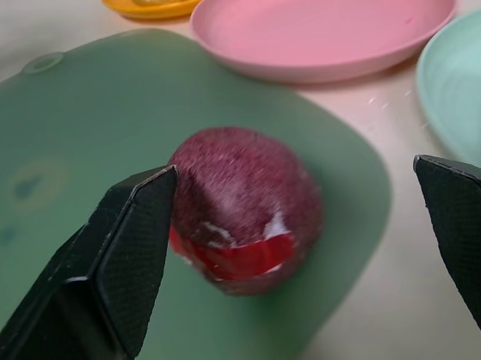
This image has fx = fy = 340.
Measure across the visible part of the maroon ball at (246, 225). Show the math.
Actual size ≈ 5.9 cm
Opposite edges: (243, 128), (249, 294)
Size in the image = √((249 − 243)² + (294 − 128)²) = 166 px
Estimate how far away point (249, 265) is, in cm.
10.7
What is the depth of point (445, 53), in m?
0.205
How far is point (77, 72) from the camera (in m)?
0.294
